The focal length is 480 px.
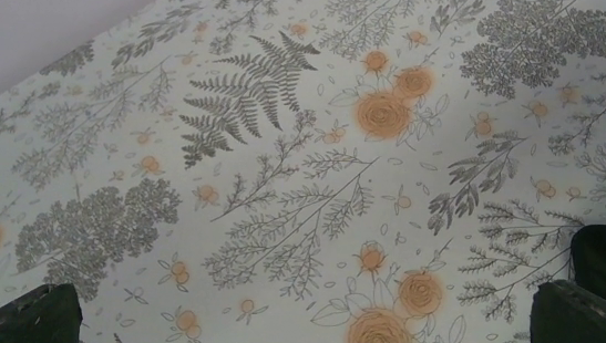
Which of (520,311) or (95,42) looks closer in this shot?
(520,311)

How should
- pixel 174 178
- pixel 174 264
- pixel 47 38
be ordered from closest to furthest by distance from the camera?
pixel 174 264 < pixel 174 178 < pixel 47 38

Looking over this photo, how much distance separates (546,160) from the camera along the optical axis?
35.2cm

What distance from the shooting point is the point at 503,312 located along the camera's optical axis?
30.9 centimetres

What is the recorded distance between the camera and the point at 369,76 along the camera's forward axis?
0.406 meters

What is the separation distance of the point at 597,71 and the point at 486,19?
0.326ft

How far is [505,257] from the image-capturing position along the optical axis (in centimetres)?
32.4

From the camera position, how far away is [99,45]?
0.460m

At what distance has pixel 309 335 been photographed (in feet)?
1.034

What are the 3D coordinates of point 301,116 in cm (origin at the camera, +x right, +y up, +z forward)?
(-0.1, 4.6, 39.4)

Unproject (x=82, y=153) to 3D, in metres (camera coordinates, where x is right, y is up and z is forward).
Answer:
(-0.187, 0.016, 0.402)

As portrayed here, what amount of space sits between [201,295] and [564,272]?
0.241 meters

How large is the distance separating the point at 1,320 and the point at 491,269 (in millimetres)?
303

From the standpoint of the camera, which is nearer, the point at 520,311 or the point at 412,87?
the point at 520,311

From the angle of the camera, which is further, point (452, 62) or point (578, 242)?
point (452, 62)

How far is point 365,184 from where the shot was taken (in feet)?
1.182

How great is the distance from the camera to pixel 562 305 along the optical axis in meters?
0.086

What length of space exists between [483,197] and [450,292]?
0.074m

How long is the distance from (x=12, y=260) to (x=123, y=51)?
210 millimetres

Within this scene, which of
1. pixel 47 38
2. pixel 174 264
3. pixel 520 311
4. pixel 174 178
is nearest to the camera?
pixel 520 311

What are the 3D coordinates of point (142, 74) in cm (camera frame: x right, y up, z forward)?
(-14.9, 9.0, 43.6)

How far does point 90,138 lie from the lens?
40.8 cm

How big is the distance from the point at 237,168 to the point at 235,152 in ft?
0.051
